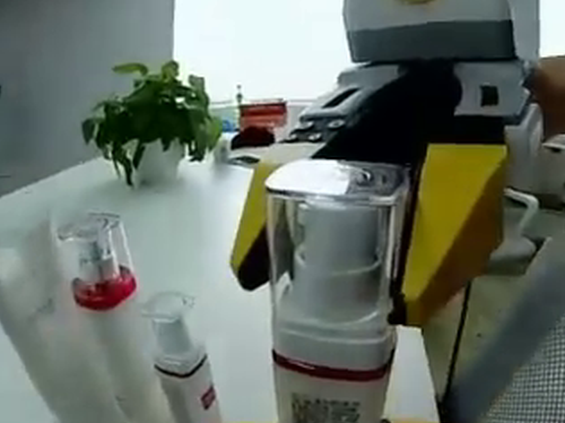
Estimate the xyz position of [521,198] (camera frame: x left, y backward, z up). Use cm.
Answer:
(-113.3, -155.6, 8.8)

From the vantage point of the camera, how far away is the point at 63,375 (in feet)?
0.54

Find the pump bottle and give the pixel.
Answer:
[332,339]

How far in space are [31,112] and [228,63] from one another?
1.71m

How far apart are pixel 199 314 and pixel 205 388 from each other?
197mm

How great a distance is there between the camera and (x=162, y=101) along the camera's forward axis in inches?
35.77

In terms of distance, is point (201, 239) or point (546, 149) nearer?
point (201, 239)

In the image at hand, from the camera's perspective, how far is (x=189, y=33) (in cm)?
235.3

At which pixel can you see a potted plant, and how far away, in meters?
(153,117), 0.892 meters

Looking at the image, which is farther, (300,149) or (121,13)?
(121,13)

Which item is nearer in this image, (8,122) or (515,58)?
(515,58)

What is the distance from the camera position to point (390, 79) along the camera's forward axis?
155 mm

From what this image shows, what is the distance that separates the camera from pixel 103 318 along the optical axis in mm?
204

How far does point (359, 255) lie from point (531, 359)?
0.776ft

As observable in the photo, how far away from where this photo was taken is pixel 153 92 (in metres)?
0.91

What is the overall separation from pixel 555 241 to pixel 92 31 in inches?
118.20

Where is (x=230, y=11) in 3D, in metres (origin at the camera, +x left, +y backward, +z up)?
(0.372, -2.278, 1.342)

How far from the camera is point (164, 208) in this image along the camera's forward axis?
0.79 m

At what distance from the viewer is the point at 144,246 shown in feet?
1.95
